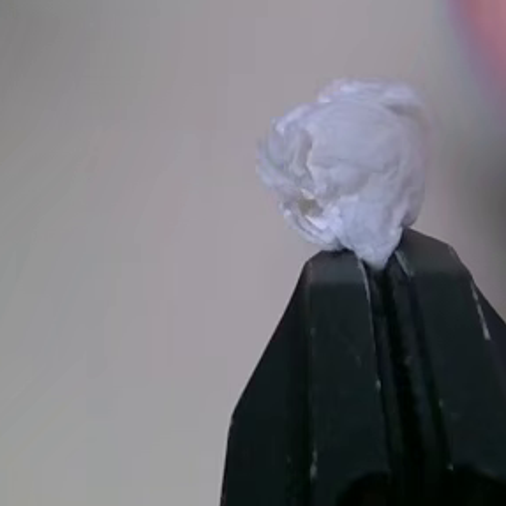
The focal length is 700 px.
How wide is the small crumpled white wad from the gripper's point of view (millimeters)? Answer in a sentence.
A gripper closing on the small crumpled white wad needs an opening of about 23 mm.
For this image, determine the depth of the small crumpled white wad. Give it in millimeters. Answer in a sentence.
Relative to the camera, the small crumpled white wad sits at a depth of 92 mm.
